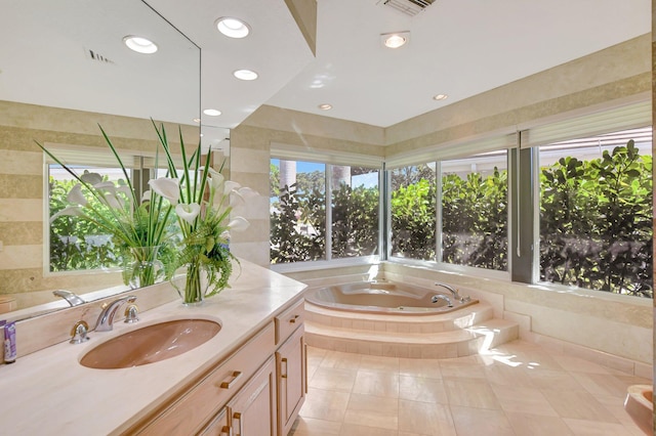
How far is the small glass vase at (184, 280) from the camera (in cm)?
149.9
